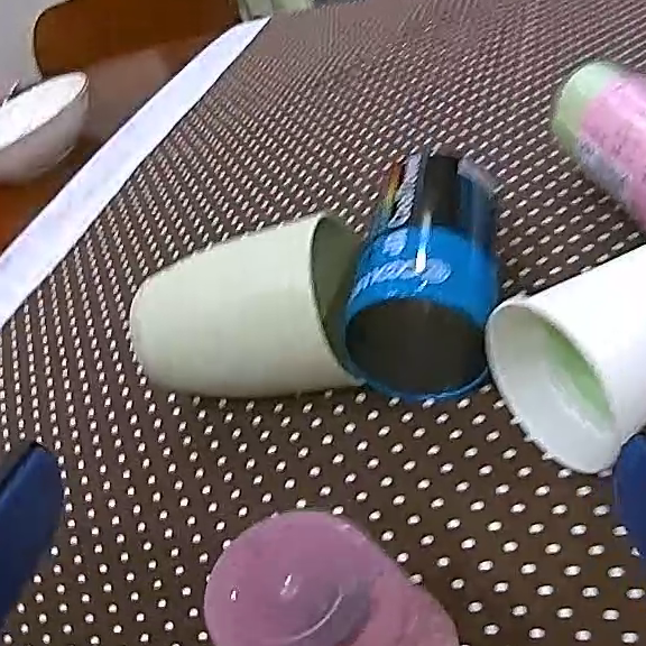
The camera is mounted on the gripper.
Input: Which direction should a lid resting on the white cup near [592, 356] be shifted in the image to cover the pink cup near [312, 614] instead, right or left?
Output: Left.
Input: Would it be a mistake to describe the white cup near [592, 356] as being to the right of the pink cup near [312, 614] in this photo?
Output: No.
